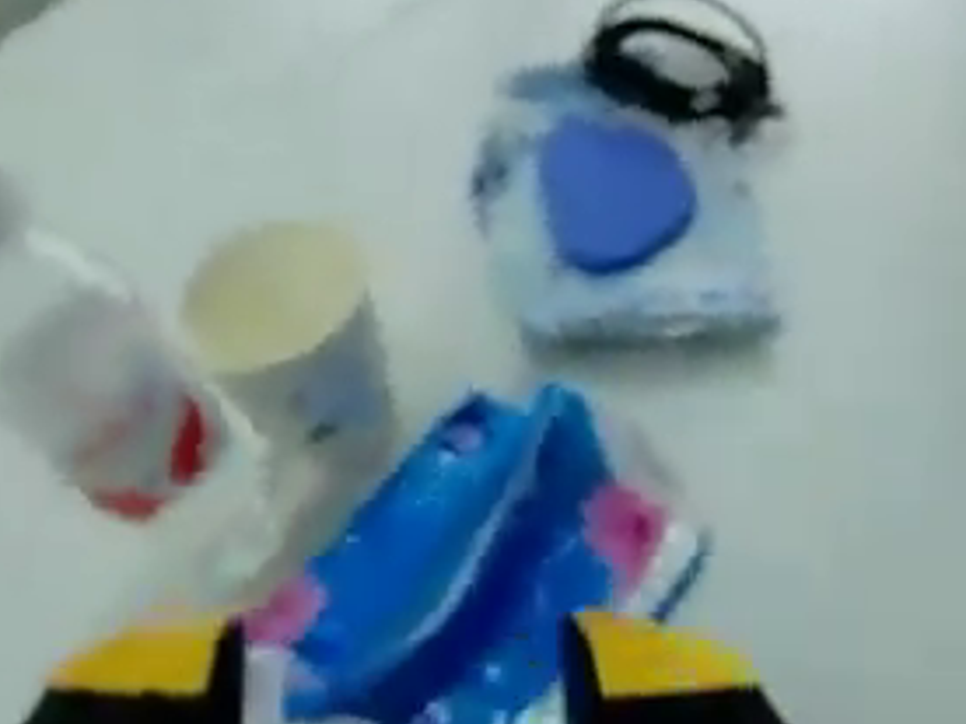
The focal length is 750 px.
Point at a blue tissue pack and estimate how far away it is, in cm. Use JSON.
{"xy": [418, 631], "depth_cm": 19.5}
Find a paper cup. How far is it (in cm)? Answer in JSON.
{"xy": [278, 316], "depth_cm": 23.5}
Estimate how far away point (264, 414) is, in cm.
24.6
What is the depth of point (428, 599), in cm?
20.0
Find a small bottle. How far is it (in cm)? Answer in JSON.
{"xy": [85, 375], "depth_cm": 18.1}
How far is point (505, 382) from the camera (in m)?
0.292
